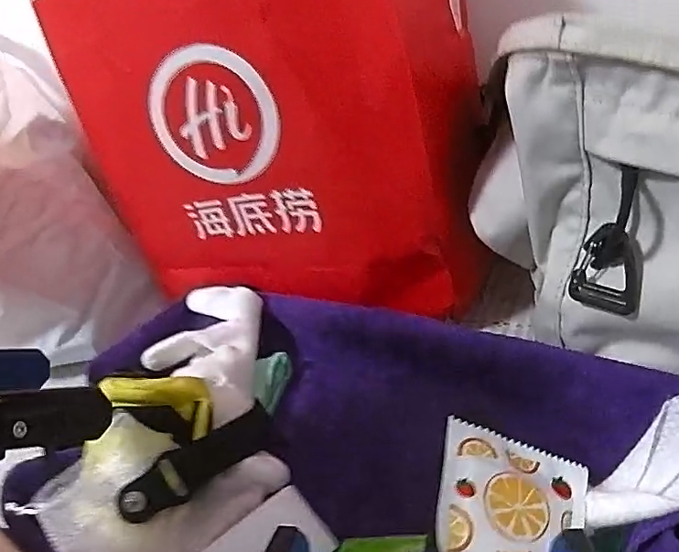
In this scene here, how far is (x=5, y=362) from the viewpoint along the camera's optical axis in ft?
0.73

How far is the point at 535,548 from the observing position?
170 millimetres

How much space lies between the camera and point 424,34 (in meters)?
0.26

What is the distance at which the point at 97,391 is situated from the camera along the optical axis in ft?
0.62

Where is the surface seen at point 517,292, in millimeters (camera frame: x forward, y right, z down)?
(350, 114, 9)

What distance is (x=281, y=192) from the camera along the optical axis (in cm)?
31.3

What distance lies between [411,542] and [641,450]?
102 millimetres

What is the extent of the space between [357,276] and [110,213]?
21.8cm

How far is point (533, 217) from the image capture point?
259 mm

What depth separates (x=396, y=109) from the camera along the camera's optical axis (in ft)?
0.86

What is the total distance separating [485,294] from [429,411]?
0.10 metres

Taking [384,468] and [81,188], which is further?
[81,188]

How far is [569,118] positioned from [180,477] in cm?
24.0

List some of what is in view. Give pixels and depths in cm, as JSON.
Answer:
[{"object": "fruit-print sachet", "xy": [506, 516], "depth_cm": 17.6}, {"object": "purple cloth", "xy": [410, 397], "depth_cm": 29.2}]

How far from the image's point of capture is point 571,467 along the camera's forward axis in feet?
0.66

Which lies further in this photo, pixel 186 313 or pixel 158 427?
pixel 186 313

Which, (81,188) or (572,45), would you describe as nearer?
(572,45)

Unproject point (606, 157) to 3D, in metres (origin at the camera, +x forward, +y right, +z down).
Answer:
(0.211, 0.106, -0.053)
